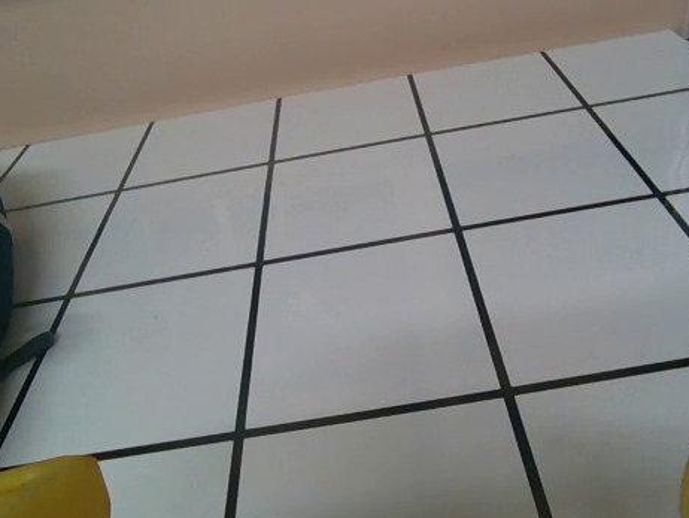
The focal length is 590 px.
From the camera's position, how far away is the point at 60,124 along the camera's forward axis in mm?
481

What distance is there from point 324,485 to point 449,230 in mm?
141

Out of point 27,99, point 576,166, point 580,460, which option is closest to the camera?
point 580,460

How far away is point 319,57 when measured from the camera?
0.448 meters

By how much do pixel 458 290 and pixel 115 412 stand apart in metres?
0.150

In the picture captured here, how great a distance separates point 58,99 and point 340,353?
1.171 feet

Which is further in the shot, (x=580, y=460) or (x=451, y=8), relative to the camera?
(x=451, y=8)

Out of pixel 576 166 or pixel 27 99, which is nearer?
pixel 576 166

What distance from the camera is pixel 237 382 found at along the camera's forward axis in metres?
0.239

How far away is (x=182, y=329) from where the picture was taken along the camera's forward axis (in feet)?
0.888

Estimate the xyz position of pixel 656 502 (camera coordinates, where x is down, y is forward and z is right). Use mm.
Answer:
(73, 170, 94)

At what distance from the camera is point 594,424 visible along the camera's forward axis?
193mm

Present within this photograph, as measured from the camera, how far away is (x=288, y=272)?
288 millimetres

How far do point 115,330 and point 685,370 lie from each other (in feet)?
0.789

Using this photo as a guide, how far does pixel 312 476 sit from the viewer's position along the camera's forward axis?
0.200m

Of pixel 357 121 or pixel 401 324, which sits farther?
pixel 357 121

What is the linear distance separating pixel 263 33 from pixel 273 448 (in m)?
0.329

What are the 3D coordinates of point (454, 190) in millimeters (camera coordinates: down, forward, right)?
(-37, 314, 59)

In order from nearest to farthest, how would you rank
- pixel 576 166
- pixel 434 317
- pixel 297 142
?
pixel 434 317 < pixel 576 166 < pixel 297 142

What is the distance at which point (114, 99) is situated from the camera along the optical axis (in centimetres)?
46.8

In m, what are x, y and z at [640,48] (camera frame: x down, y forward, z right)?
(-0.150, 0.408, 0.211)

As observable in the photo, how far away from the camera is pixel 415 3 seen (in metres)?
0.428

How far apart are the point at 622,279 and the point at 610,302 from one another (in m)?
0.015
